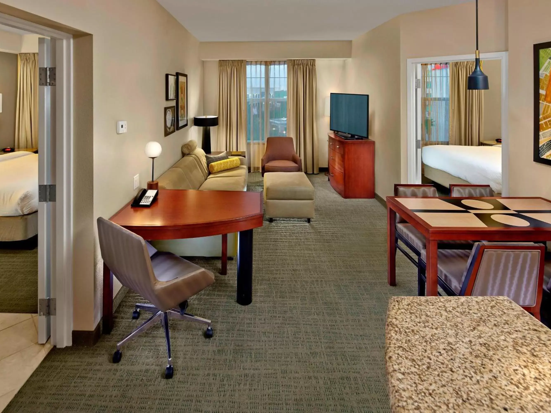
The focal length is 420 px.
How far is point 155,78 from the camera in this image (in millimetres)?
4189

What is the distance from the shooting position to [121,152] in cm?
309

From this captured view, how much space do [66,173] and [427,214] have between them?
2.29 meters

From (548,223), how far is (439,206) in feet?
2.23

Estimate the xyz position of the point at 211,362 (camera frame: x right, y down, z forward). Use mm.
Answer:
(-368, 900, 2434)

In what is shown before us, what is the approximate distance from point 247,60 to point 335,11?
151 inches

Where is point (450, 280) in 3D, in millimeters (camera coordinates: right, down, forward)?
(1043, 444, 2495)

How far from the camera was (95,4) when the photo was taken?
253 cm

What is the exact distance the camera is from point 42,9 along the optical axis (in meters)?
1.97

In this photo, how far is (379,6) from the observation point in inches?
184

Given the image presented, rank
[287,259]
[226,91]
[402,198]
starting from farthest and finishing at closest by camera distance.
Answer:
[226,91], [287,259], [402,198]

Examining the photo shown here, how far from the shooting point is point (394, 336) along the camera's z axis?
1132mm

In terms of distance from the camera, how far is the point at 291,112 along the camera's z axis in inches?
346

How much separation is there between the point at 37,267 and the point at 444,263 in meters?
3.27

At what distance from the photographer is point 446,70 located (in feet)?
25.5

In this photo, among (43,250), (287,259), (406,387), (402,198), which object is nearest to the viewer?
(406,387)

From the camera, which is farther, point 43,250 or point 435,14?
point 435,14

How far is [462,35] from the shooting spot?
4514 mm

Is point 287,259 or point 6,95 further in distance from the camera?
point 6,95

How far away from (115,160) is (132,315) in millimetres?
1101

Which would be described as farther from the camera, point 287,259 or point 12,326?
point 287,259

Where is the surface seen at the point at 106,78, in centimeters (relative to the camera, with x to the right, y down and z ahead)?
(-109, -82, 272)

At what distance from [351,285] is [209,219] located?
1.43 metres
